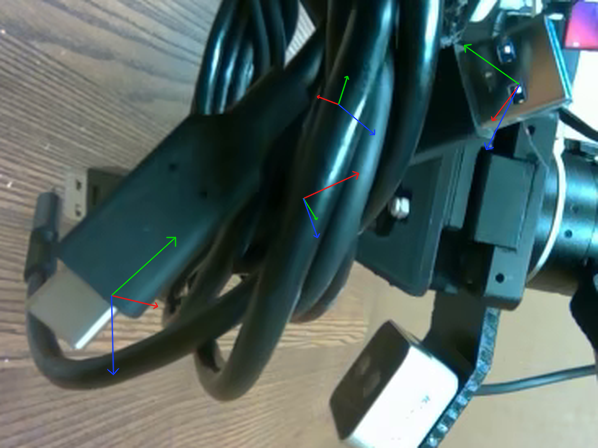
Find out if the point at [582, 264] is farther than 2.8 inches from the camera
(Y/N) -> Y.
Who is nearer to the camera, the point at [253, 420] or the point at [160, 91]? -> The point at [160, 91].
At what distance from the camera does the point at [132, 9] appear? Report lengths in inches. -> 12.9 inches.
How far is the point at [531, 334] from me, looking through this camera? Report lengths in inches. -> 32.0 inches.
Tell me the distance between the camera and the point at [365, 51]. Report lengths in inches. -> 2.6 inches.
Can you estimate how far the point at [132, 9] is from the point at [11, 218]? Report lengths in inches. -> 5.5 inches.
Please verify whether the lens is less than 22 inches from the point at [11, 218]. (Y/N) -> Y.
